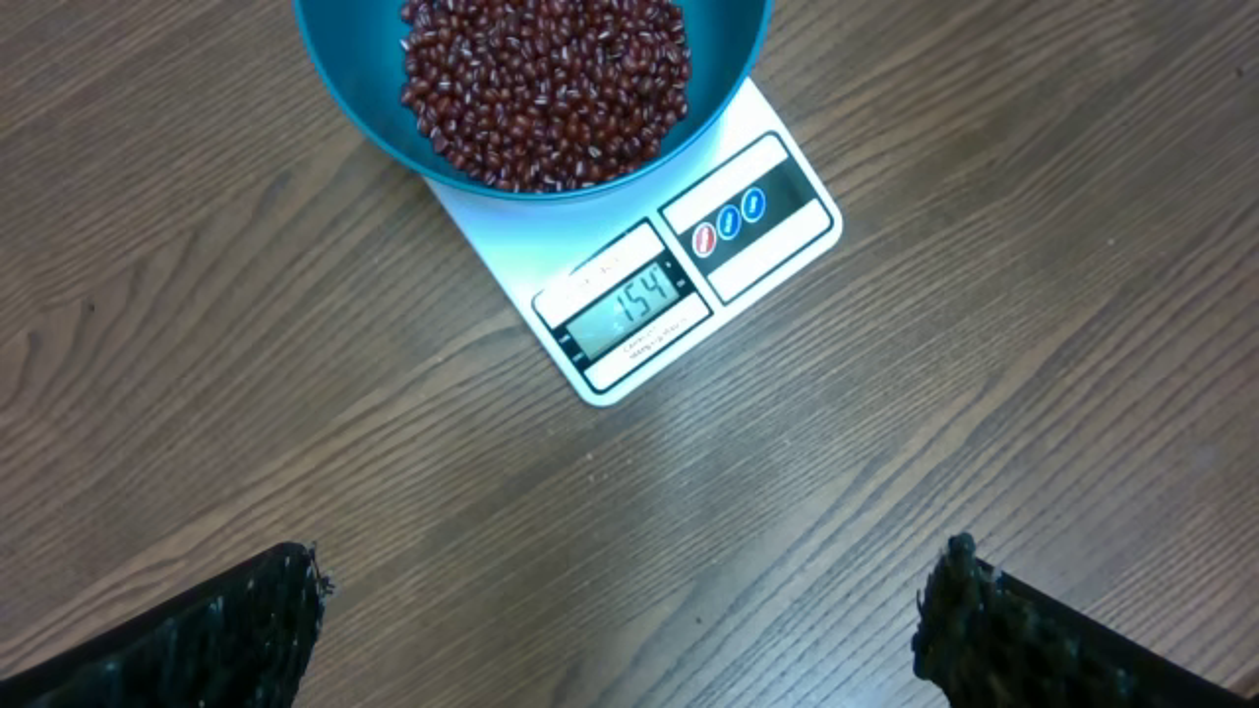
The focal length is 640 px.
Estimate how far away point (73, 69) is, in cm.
31.9
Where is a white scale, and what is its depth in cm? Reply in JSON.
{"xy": [632, 266], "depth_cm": 30.0}
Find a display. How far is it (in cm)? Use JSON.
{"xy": [614, 317], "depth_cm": 30.2}
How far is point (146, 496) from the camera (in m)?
0.312
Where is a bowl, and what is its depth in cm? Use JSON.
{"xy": [357, 30], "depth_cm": 25.1}
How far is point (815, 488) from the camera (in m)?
0.318
